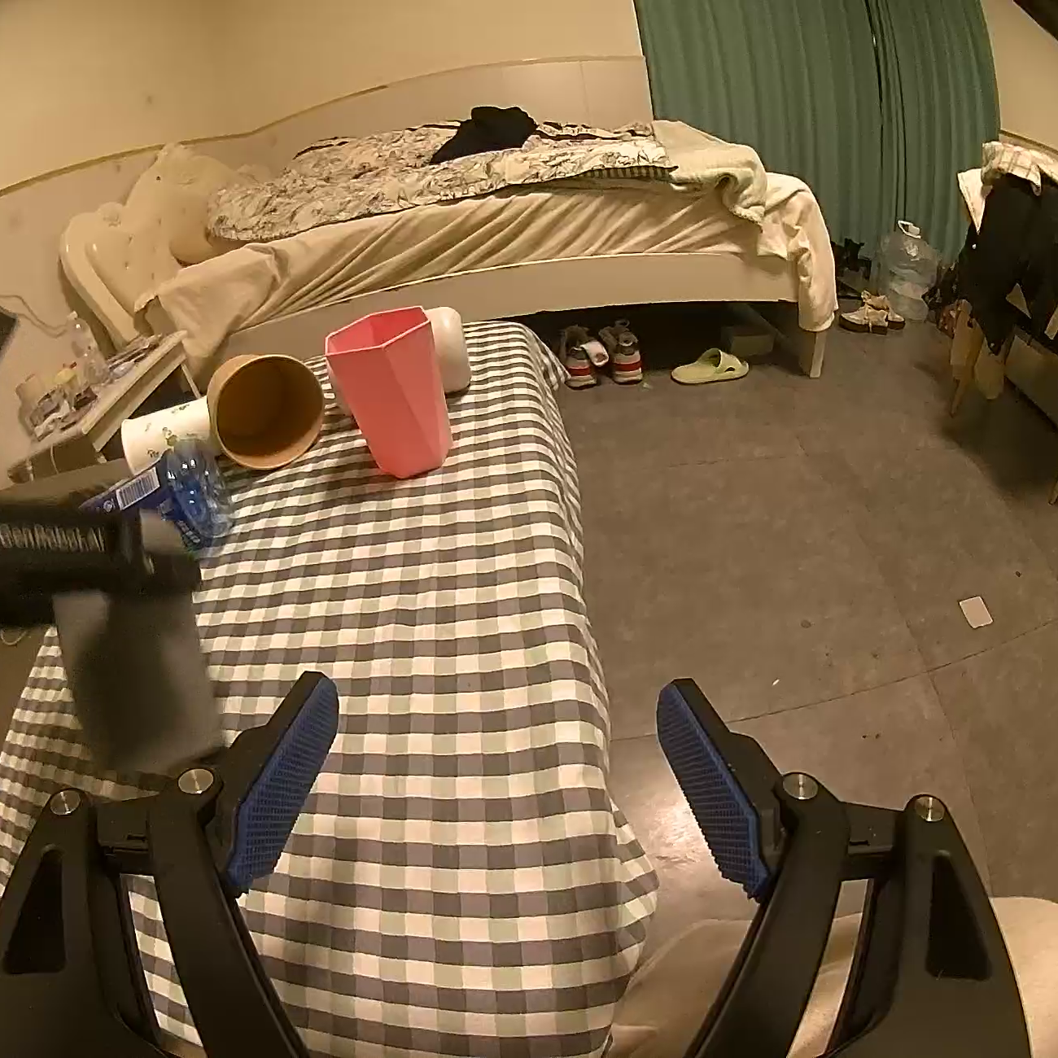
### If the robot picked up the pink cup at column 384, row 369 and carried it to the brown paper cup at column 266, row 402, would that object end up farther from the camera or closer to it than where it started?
farther

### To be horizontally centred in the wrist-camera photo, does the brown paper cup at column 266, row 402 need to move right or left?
right

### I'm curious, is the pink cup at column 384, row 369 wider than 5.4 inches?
no

